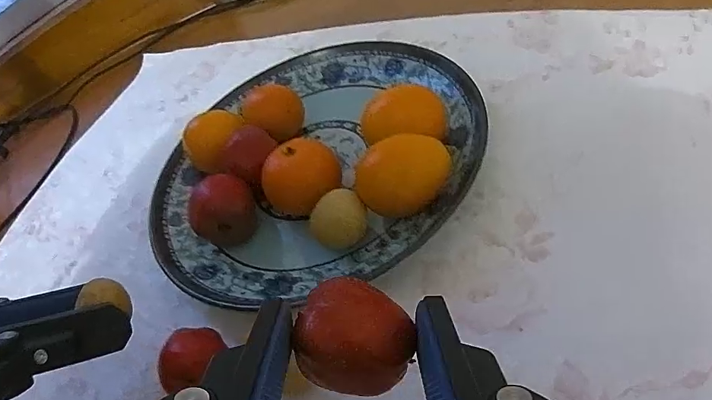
Q1. If a printer prints this photo starting from its bottom edge, which of the red fruit near (353, 339) or the orange near (302, 171) gets printed first?
Options: the orange | the red fruit
A1. the red fruit

Q2. Treated as a south-up map, would the yellow fruit near (340, 219) lie to the north of the red fruit near (353, 339)?
Options: no | yes
A2. no

